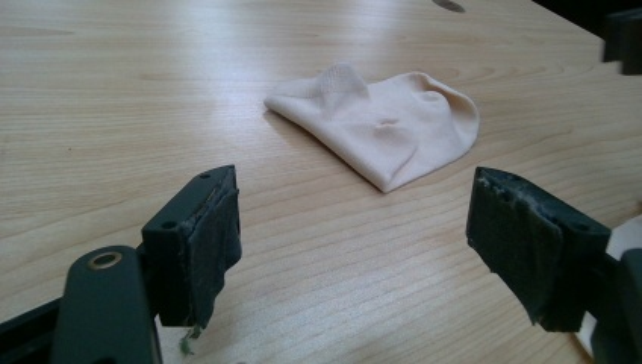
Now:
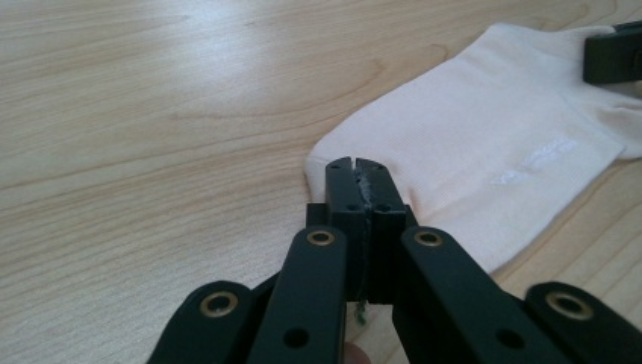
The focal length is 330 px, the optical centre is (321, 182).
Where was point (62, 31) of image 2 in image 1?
[258, 30]
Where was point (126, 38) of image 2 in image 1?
[289, 38]
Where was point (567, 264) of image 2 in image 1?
[527, 160]
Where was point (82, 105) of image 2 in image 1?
[275, 59]
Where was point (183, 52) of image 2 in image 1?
[319, 48]
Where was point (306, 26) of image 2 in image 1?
[380, 48]
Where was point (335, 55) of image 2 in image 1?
[397, 62]
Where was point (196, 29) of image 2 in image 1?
[323, 40]
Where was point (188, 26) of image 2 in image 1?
[319, 38]
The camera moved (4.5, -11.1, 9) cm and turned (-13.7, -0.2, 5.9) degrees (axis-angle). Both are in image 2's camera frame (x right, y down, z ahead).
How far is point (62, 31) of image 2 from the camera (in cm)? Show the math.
Same point in image 1: (258, 30)
Lens distortion: small
With the camera's turn undone = (258, 30) rotated by (13.7, 0.2, -5.9) degrees = (227, -70)
Shift in x = 227 - 62 = 165 px
Pixels from centre = 227 - 321 = -94 px
Depth = (focal length * move right - pixels from centre * move ahead) / shift = (330 * 4.5 - (-94) * 9) / 165 = (1485 - (-846)) / 165 = 2331 / 165 = 14.1 cm
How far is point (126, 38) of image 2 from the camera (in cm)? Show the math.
Same point in image 1: (289, 38)
Lens distortion: small
With the camera's turn undone = (289, 38) rotated by (13.7, 0.2, -5.9) degrees = (264, -64)
Shift in x = 264 - 126 = 138 px
Pixels from centre = 264 - 321 = -57 px
Depth = (focal length * move right - pixels from centre * move ahead) / shift = (330 * 4.5 - (-57) * 9) / 138 = (1485 - (-513)) / 138 = 1998 / 138 = 14.5 cm
